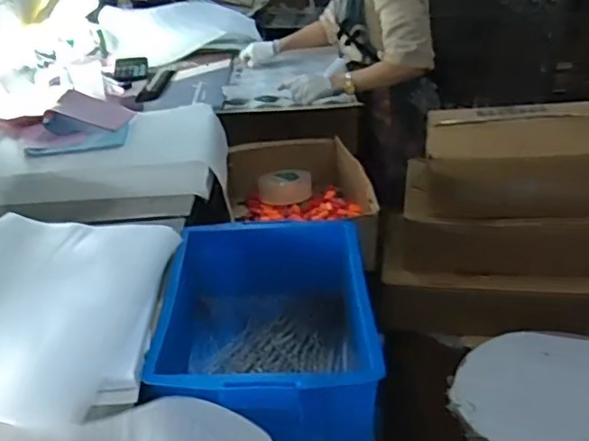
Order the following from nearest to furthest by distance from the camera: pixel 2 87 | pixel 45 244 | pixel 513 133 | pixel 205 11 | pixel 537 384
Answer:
1. pixel 45 244
2. pixel 537 384
3. pixel 513 133
4. pixel 2 87
5. pixel 205 11

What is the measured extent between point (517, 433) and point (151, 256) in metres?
0.697

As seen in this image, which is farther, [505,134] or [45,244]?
[505,134]

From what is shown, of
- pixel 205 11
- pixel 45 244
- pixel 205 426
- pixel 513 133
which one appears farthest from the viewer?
pixel 205 11

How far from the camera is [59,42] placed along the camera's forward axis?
6.129 feet

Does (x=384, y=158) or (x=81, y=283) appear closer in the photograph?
(x=81, y=283)

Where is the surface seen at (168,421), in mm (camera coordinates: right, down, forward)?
(-129, 206, 589)

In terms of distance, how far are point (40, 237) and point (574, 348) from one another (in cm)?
101.4

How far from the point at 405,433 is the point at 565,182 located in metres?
0.738

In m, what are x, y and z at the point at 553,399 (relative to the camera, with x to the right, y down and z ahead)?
(0.463, 0.328, 1.120)

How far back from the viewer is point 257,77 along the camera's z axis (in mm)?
1892

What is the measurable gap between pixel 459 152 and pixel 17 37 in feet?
4.141

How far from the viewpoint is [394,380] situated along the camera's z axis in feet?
5.190

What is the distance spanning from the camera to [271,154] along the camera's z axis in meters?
1.455

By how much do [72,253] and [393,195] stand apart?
3.615 ft

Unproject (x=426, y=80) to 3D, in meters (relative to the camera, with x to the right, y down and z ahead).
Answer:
(0.350, -0.373, 1.747)

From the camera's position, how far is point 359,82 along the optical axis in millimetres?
1658

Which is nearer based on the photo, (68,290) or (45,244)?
(68,290)

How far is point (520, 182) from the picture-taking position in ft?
4.347

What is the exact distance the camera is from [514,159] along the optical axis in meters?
1.305

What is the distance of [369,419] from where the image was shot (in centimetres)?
77.7

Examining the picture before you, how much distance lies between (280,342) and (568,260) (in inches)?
37.83

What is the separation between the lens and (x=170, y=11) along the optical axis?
89.06 inches
